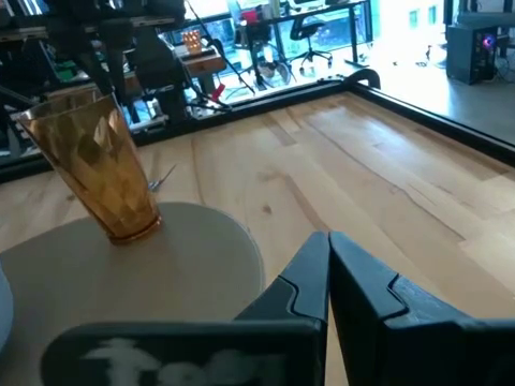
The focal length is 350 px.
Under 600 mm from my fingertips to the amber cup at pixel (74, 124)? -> yes
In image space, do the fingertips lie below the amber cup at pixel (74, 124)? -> yes
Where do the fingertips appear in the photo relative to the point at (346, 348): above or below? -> above
